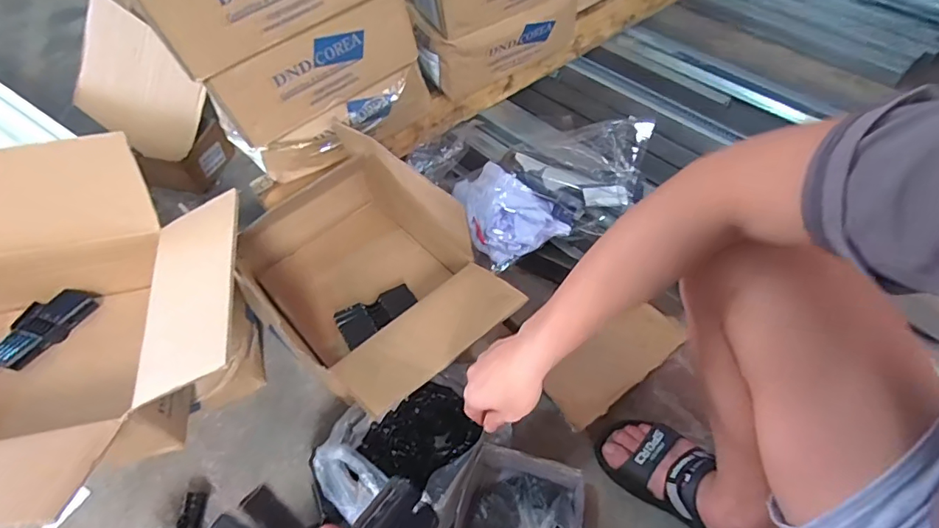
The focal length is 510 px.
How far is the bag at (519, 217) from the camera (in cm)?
92.1
